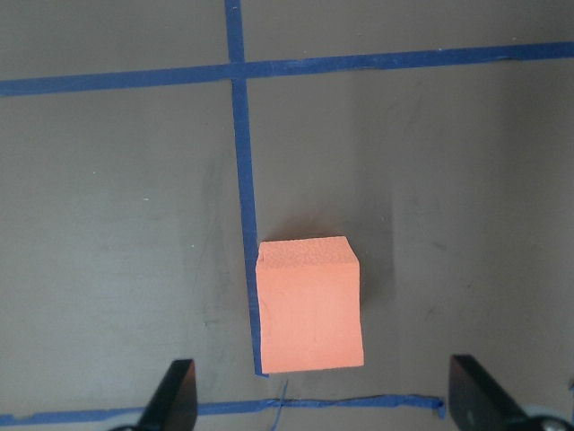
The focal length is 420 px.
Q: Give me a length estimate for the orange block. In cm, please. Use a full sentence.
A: The overall length of the orange block works out to 8.0 cm.
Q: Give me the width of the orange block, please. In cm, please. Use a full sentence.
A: A grasp on the orange block requires a jaw opening of about 5.7 cm.
